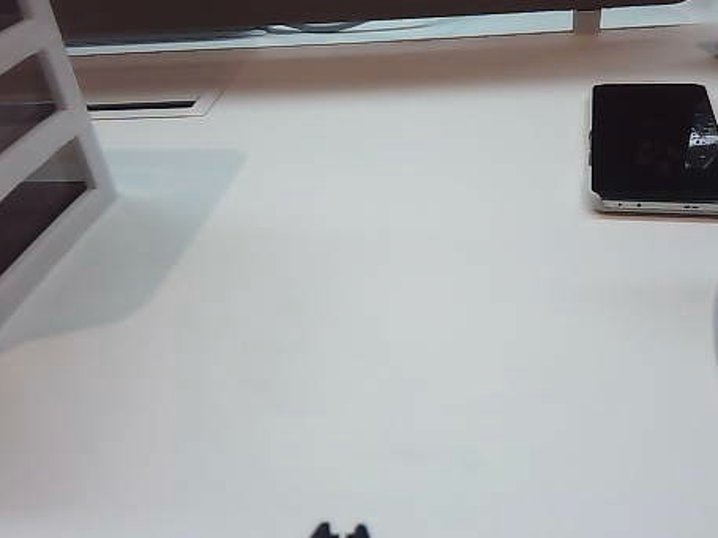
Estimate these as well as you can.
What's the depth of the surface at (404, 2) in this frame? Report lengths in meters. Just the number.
0.619
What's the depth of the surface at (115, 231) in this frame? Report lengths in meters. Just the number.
0.420
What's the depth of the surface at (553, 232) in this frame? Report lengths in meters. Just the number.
0.371
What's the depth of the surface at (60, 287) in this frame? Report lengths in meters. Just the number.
0.378
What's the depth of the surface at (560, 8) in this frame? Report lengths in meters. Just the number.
0.604
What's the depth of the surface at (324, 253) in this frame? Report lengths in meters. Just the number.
0.378
